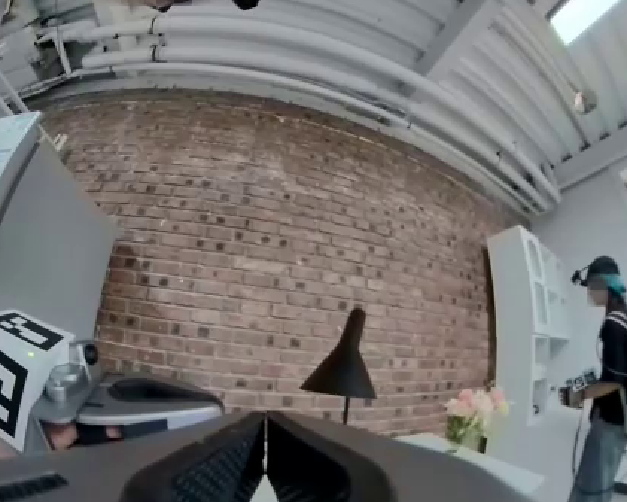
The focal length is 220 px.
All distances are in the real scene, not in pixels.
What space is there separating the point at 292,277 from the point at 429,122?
150.6 cm

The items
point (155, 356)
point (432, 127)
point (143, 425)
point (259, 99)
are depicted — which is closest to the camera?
point (143, 425)

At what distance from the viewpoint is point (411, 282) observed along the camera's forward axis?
1170 millimetres

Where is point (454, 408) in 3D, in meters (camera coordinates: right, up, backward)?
(0.375, -0.370, -0.449)

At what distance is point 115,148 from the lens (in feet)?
2.857

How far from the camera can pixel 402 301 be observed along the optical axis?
3.623 feet

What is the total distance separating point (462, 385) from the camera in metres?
1.080

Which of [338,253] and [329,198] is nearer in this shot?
[338,253]

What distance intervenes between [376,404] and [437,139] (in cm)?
176.6

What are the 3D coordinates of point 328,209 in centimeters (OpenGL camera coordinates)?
(7.5, 20.6, -113.4)

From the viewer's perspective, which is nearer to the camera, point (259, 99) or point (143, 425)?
point (143, 425)

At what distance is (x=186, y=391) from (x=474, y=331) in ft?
5.282

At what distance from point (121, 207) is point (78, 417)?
3.426 feet

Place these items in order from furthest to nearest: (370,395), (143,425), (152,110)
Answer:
(152,110) > (370,395) > (143,425)

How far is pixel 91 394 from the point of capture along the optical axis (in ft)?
0.296

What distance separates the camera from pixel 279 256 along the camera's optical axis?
948 mm

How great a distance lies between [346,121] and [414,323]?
1.327 meters

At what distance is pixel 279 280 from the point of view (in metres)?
0.911

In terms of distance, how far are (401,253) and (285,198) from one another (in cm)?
66.7

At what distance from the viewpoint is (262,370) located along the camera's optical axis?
0.758 m

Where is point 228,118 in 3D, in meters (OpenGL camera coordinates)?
(-0.444, 0.767, -1.155)

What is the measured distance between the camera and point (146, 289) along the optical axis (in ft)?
2.315

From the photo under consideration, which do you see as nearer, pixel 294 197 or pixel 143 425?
pixel 143 425
